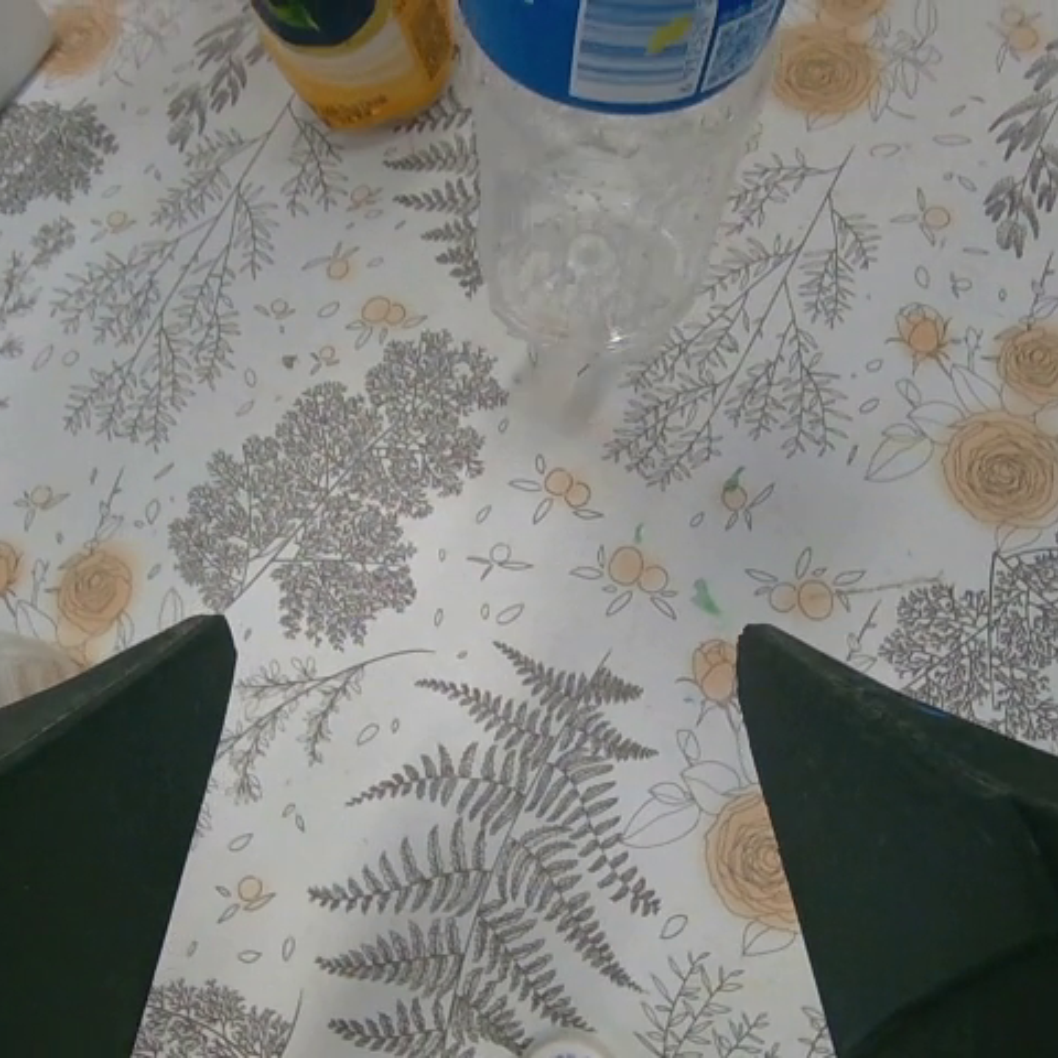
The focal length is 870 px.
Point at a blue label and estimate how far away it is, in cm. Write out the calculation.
Pixel: (618, 56)
Edges: (488, 56), (759, 56)
Span in the image = 759 − 488 = 271 px
Real span ≈ 5.1 cm
Depth = focal length × real span / span in the image = 870 × 5.1 / 271 = 16.4 cm
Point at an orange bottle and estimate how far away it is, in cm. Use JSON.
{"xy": [366, 60], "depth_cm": 30.4}
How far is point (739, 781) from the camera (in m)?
0.262
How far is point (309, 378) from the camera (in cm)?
31.5
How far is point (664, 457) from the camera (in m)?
0.294
